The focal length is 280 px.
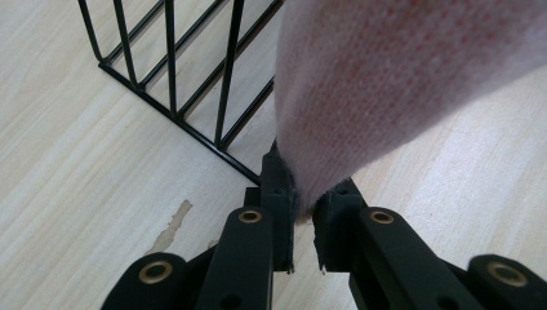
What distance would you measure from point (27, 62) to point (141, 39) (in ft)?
0.250

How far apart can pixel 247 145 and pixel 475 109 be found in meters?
0.137

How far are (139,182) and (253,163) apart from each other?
0.067m

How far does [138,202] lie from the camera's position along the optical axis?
0.523 feet

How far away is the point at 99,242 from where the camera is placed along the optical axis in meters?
0.155

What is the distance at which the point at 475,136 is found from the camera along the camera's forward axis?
6.36 inches

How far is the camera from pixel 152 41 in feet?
0.602

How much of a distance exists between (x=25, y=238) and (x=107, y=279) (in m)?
0.055

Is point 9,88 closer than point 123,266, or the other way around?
point 123,266

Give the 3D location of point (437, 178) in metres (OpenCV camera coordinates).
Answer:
(0.093, 0.013, 0.157)

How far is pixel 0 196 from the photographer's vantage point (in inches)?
6.45

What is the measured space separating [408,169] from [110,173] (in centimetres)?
17.3

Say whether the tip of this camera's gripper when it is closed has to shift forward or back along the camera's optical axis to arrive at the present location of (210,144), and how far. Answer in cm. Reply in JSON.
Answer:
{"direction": "forward", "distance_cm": 4.9}

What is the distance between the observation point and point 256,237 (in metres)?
0.065

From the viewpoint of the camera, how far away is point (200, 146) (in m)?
0.165

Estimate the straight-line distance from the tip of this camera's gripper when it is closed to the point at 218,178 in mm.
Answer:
63

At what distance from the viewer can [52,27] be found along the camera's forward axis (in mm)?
190

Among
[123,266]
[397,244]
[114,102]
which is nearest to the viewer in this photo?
[397,244]

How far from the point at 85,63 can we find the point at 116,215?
10.2 cm

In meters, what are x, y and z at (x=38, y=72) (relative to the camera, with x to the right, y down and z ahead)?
(-0.154, -0.054, 0.181)

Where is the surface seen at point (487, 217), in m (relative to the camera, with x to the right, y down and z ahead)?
(0.117, 0.034, 0.152)

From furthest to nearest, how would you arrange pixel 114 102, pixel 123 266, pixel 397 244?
pixel 114 102 → pixel 123 266 → pixel 397 244

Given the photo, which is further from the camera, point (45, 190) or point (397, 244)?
point (45, 190)

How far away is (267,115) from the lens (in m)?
0.169

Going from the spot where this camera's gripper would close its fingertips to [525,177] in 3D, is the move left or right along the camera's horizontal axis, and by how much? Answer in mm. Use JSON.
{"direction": "right", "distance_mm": 132}

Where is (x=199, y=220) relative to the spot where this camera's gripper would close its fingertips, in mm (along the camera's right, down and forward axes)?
(-51, 29, 43)
